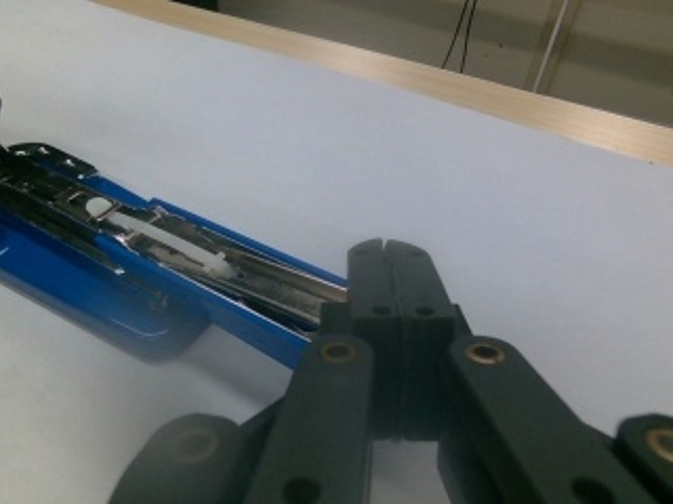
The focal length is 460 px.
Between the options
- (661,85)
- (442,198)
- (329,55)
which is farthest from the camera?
(661,85)

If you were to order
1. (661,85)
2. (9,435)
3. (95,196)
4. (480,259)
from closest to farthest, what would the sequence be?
(9,435)
(95,196)
(480,259)
(661,85)

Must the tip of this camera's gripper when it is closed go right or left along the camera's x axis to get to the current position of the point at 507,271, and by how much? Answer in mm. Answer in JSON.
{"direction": "right", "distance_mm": 58}

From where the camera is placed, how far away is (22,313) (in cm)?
15.9

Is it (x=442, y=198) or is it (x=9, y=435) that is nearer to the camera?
(x=9, y=435)

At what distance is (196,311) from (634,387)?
144mm

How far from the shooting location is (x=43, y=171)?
0.555ft

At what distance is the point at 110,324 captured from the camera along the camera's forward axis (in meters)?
0.147

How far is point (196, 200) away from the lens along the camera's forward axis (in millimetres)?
208

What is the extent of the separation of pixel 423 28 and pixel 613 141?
1093 millimetres

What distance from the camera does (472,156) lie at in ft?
0.794

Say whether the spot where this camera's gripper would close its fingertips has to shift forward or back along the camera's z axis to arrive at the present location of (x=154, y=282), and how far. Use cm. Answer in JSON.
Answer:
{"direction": "forward", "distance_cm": 2.8}

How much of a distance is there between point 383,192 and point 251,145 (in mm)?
77

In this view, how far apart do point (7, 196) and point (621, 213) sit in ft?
0.846

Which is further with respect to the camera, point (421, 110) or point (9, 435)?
point (421, 110)

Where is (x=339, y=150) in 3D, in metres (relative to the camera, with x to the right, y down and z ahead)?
(0.002, -0.054, 0.242)

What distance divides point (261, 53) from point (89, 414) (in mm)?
275

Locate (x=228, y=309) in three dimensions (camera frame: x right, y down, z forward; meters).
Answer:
(-0.030, 0.016, 0.126)

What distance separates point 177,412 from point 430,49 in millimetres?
1333

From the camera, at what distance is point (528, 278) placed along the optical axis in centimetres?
18.0

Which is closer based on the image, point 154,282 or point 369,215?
point 154,282

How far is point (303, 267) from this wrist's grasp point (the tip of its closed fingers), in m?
0.028

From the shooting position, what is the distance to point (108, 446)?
0.128m

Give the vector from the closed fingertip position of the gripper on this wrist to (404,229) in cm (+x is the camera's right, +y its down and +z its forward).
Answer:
(1.9, -1.6, 8.6)

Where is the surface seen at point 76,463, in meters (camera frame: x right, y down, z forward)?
(-0.071, 0.058, 0.125)

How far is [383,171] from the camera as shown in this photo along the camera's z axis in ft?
0.753

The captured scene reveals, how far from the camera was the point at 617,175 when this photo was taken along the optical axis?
234 mm
